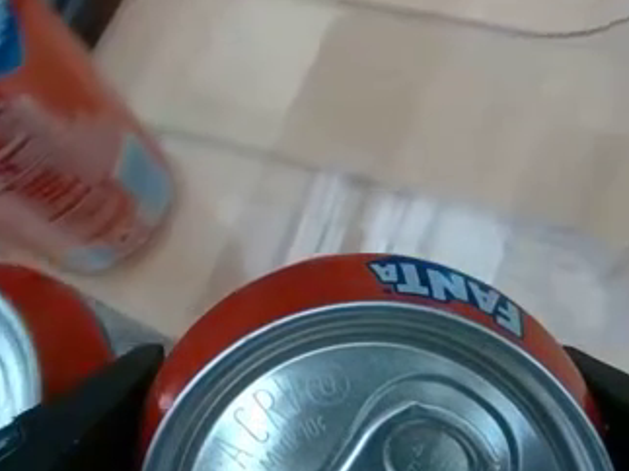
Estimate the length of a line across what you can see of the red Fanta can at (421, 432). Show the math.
True size ≈ 5.3 cm
Opposite edges: (143, 432), (598, 432)
Apparent size = 598 - 143 = 455 px
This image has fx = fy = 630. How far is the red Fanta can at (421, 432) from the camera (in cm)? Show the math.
Distance from the camera = focal length · true size / apparent size = 630 · 5.3 / 455 = 7.3 cm
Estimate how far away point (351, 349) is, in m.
0.073
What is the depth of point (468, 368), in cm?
7.2
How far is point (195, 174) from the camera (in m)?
0.252
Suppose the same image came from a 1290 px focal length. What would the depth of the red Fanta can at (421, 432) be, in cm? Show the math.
Distance from the camera = focal length · true size / apparent size = 1290 · 5.3 / 455 = 15.0 cm
